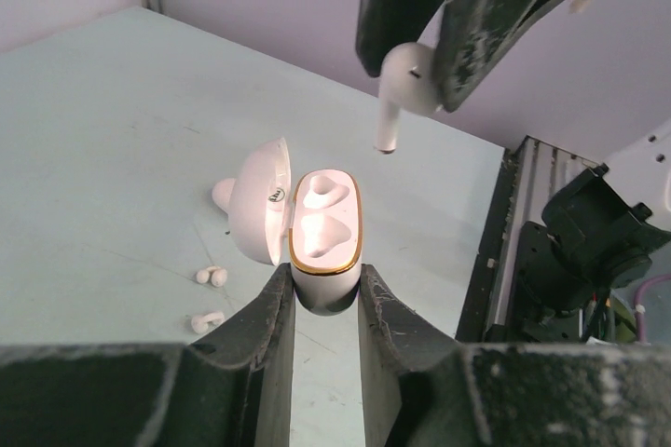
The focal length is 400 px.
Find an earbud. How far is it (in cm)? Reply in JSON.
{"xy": [407, 88], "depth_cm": 9.2}
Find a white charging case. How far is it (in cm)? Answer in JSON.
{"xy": [319, 213], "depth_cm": 13.1}
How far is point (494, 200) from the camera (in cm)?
53.9
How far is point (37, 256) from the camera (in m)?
0.364
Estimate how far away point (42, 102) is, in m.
0.506
